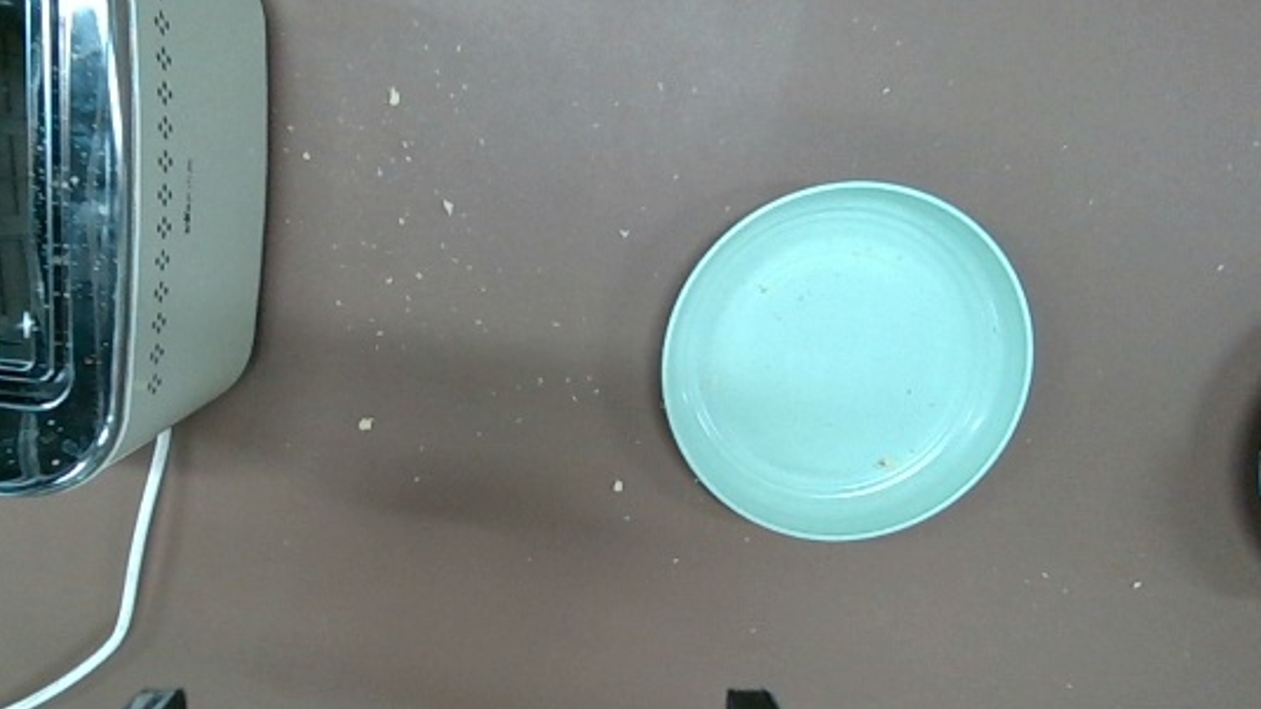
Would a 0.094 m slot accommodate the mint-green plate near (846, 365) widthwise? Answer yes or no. No
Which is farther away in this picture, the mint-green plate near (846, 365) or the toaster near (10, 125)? mint-green plate
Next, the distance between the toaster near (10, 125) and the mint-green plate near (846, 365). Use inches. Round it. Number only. 17
